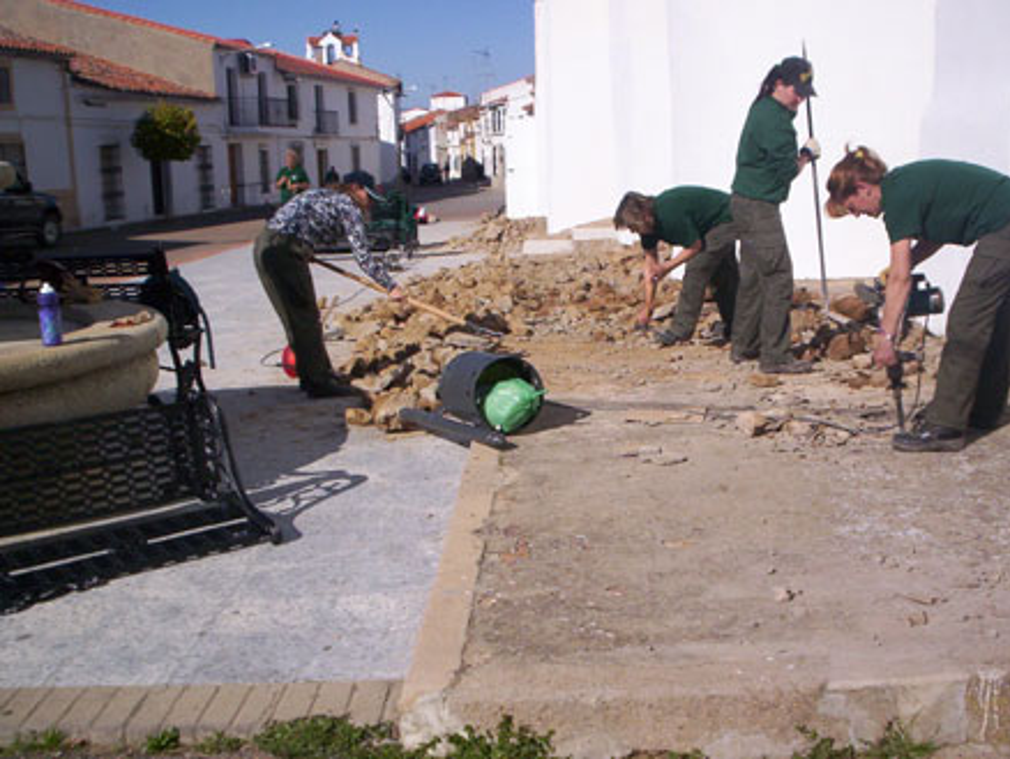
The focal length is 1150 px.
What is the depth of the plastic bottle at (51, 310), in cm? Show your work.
Endpoints: (46, 282), (53, 346)
Real size: about 25.5 cm
Apparent size = sqrt((53 - 46)^2 + (346 - 282)^2) = 64 px
Distance from the camera = focal length * real size / apparent size = 1150 * 25.5 / 64 = 458.2 cm
